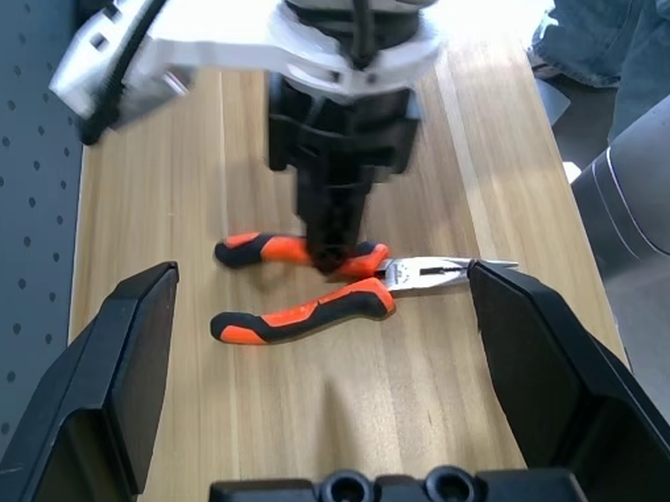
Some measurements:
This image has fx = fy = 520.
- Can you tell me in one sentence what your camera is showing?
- A pair of needle-nose pliers with orange and black handles lies on a wooden surface between two black gripper fingers, with a blurry white and black robotic device above it.
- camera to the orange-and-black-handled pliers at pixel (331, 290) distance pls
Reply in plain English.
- Somewhere near 28.9 centimetres.
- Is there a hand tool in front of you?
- Yes, there is a hand tool in view.
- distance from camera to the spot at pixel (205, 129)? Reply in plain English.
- 34.8 centimetres.
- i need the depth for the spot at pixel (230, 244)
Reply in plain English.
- Close to 30.2 centimetres.
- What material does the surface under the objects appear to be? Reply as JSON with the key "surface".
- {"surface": "light brown wood"}
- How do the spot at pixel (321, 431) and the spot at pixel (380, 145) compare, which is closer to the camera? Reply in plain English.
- Closer: the spot at pixel (380, 145)
